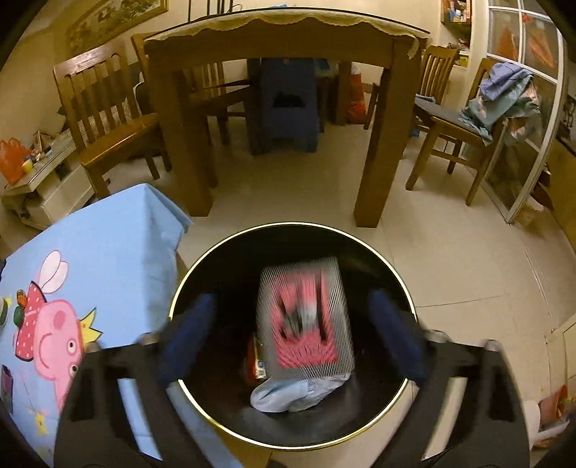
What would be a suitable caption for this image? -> A robot gripper's view of a package over a dark round bin in a furnished room.
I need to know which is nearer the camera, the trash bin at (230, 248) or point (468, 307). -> trash bin at (230, 248)
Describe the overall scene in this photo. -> An indoor room with a pale tiled floor holds wooden chairs, a wooden table and, on the left, a surface covered by a light blue cloth with cartoon-like prints. In the foreground, a blurry package with pink and gray on it is above a round, dark container that already has a few items inside. Dark gripper fingers show at the bottom of the frame.
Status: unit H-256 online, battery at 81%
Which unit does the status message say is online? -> H-256
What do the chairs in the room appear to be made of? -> The chairs appear to be made of wood.
